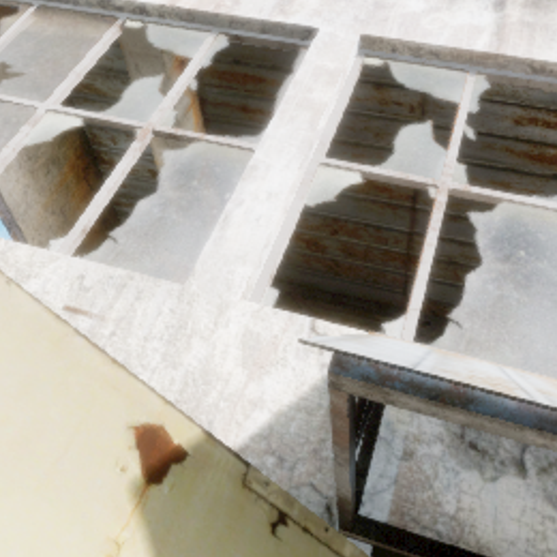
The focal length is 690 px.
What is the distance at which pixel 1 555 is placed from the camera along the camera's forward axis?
1.96m

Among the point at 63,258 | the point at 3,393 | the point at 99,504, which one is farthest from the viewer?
the point at 63,258

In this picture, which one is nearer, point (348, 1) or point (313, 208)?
point (348, 1)

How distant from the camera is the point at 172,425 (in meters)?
2.38

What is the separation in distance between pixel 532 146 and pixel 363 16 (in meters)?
3.79

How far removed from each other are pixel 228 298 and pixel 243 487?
1.60 metres

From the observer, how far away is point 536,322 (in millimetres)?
11318

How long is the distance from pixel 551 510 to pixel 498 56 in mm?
3336

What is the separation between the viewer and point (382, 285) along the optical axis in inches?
467

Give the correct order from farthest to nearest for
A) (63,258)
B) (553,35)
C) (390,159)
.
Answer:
(390,159) > (553,35) > (63,258)

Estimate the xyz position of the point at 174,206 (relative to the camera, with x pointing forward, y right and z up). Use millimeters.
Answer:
(8708, -1297, 959)

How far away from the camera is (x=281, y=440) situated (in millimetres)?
3553

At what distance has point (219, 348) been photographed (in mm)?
3861

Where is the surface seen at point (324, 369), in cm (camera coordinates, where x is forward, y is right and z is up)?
(373, 25, -44)

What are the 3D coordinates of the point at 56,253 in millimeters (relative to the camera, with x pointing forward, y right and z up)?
(4324, -1348, 187)

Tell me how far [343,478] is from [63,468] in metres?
1.07

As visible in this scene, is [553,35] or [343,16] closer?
[553,35]

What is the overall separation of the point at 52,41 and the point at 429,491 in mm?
8500

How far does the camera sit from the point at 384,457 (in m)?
3.46

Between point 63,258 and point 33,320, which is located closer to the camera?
point 33,320

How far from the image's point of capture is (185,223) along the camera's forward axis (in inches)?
352

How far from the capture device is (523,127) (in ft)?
26.5

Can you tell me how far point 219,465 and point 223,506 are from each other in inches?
5.0
